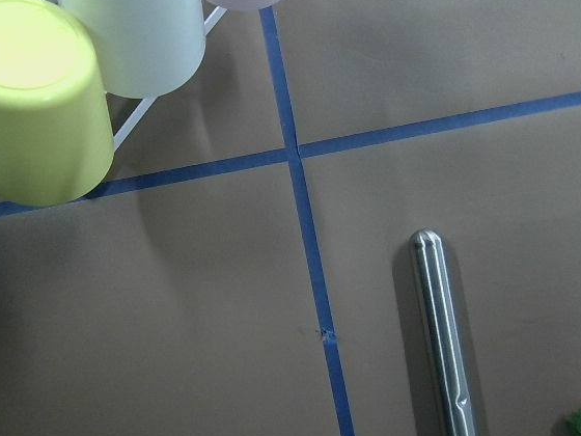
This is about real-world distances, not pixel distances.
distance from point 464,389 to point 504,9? The segment joining point 464,389 and point 504,9 has a length of 0.270 m.
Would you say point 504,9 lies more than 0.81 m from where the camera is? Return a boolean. false
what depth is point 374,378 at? Looking through the camera, point 374,378 is about 0.344 m away.
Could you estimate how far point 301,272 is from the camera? The range from the camera to point 301,272 is 0.345 m.
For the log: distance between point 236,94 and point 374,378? Going straight from point 236,94 to point 374,378 covers 0.226 m.
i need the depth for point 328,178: The distance between the camera and point 328,178 comes out to 0.346 m.
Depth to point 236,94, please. The estimated depth of point 236,94 from the camera is 0.347 m.
